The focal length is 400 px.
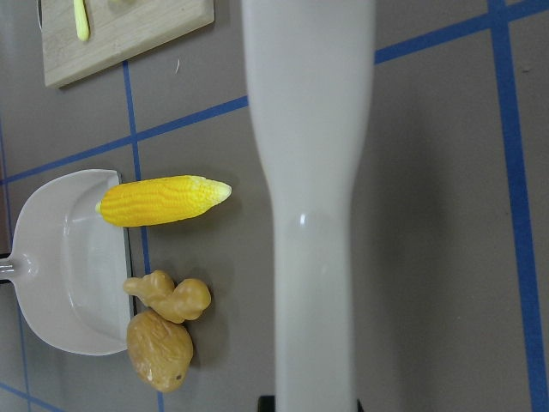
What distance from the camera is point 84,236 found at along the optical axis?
0.561 meters

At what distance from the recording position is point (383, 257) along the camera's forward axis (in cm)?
30.6

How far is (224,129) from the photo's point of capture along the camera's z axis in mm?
395

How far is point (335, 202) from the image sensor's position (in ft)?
0.411

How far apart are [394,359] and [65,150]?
0.529 meters

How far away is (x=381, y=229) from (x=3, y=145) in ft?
2.370

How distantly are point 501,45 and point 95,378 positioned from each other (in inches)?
24.61

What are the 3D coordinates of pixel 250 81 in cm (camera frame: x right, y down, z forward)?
(-0.9, -4.2, 13.5)

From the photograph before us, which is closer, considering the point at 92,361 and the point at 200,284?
the point at 200,284

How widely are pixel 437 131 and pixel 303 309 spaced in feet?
0.679

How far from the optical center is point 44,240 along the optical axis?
0.577 m

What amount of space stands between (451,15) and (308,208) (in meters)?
0.221

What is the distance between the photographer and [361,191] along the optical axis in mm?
314

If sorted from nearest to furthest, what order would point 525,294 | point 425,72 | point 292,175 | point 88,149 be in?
point 292,175, point 525,294, point 425,72, point 88,149

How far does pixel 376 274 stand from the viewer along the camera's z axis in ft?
1.019

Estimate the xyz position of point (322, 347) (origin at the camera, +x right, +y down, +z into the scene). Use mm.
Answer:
(14, 42, 118)

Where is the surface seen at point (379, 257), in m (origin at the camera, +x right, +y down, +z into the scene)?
(0.081, 0.041, 0.308)

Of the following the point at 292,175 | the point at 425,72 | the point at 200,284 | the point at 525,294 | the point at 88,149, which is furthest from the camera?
the point at 88,149

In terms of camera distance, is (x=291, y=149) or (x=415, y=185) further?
(x=415, y=185)

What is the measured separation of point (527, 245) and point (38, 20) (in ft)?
2.243

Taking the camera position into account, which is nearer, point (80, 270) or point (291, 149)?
point (291, 149)

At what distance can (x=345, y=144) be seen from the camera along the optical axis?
127 mm

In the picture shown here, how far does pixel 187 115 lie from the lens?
1.400 feet
